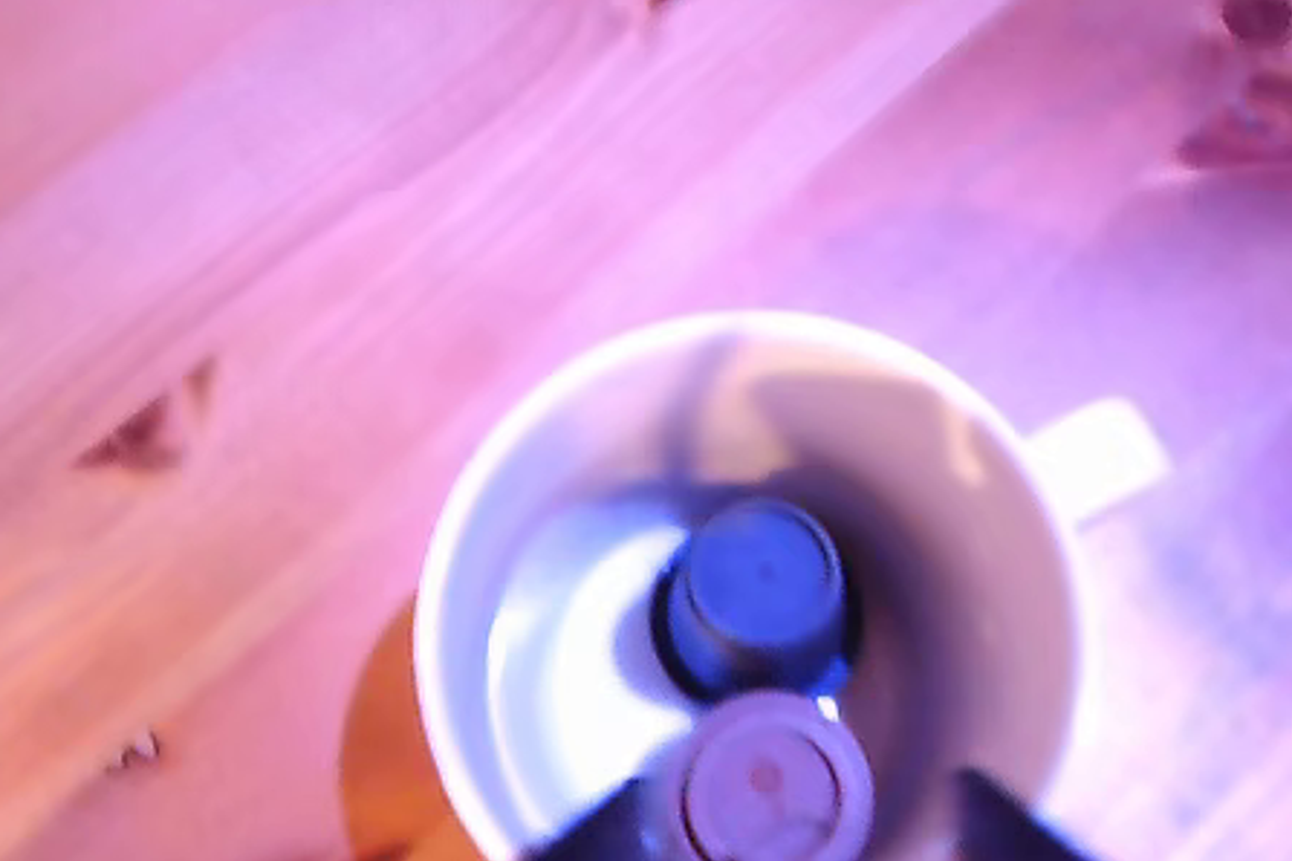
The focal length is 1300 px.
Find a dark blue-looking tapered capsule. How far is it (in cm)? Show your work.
Location: (758, 585)
Edge pixels: (754, 498), (754, 689)
Span in pixels = 689 − 498 = 191 px
Real span ≈ 3.1 cm
Distance = focal length × real span ÷ span in pixels = 1300 × 3.1 ÷ 191 = 21.1 cm
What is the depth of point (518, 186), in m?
0.256
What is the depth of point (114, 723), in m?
0.227
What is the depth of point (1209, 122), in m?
0.271
